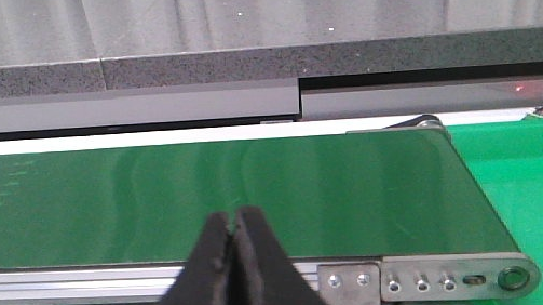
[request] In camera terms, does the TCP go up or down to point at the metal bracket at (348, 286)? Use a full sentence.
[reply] In the gripper's camera frame, the direction toward the metal bracket at (348, 286) is down.
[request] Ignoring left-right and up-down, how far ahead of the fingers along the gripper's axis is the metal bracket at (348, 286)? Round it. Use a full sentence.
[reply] The metal bracket at (348, 286) lies ahead of the gripper tips, along the gripper axis, by 15 centimetres.
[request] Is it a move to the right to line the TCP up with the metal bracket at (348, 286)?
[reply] Yes
